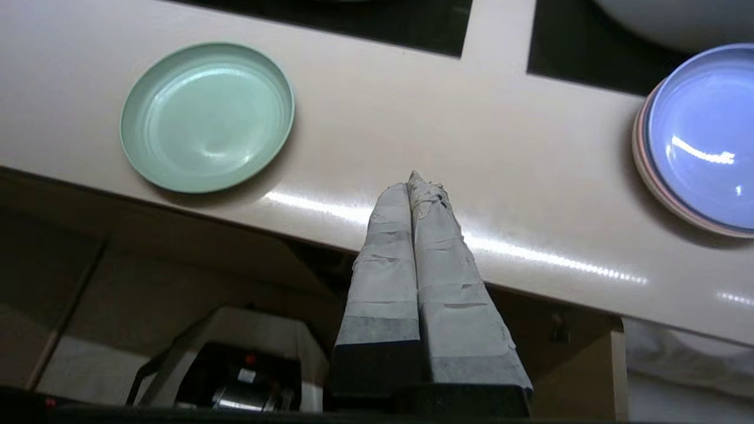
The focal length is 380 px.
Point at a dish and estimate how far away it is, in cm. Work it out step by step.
Position in the image: (207, 116)
Edges: (127, 158), (285, 78)
Apparent span = sqrt((285 - 127)**2 + (158 - 78)**2) = 177 px
Actual span ~ 19.2 cm
Depth = focal length * actual span / apparent span = 380 * 19.2 / 177 = 41.2 cm
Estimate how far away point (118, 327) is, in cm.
119.2
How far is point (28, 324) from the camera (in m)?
1.134
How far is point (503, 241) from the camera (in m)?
0.398
